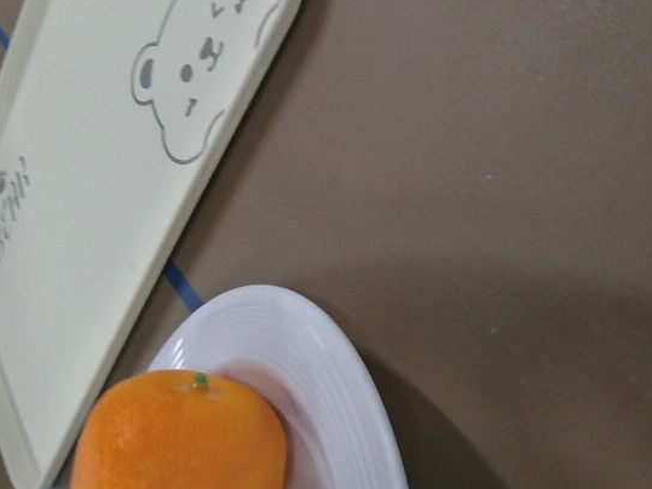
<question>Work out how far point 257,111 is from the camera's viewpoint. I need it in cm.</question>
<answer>25.4 cm</answer>
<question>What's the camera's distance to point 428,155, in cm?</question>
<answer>19.0 cm</answer>
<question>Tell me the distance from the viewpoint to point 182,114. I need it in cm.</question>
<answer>28.1 cm</answer>
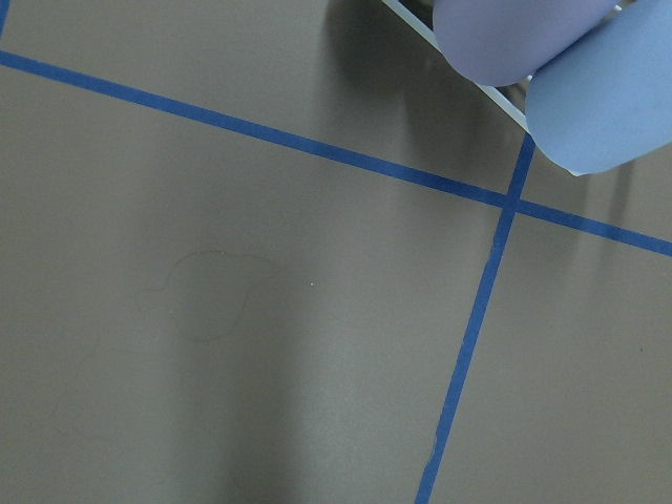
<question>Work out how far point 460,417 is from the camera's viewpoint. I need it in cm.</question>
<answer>35.8 cm</answer>
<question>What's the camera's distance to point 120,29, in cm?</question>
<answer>34.2 cm</answer>
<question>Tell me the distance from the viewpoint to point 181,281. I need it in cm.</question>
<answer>35.2 cm</answer>
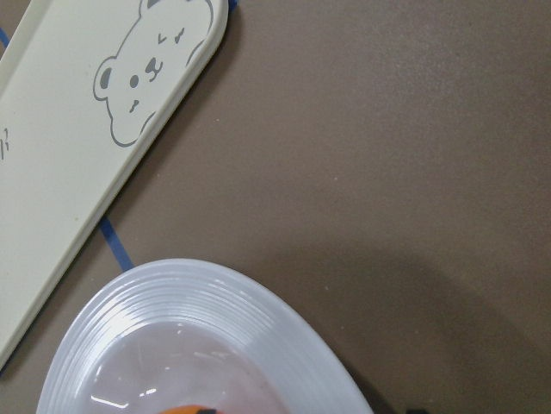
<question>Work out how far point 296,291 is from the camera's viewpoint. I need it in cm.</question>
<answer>18.2 cm</answer>
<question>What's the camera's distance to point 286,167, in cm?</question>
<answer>19.7 cm</answer>
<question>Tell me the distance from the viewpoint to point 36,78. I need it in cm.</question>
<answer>37.6 cm</answer>
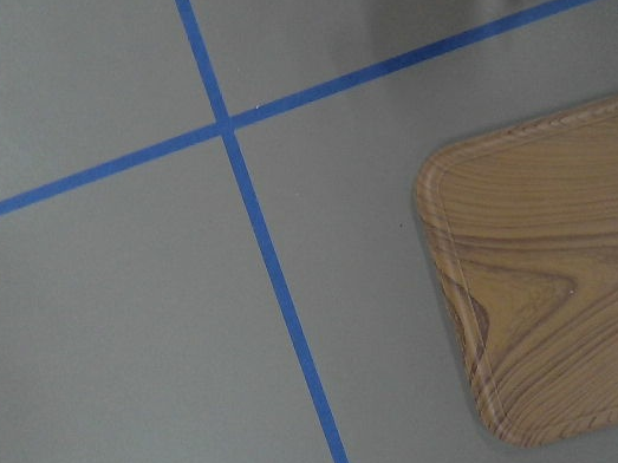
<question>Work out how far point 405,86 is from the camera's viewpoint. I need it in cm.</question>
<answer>42.4 cm</answer>
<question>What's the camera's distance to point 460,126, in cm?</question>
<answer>42.1 cm</answer>
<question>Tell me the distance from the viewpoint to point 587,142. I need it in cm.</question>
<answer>40.8 cm</answer>
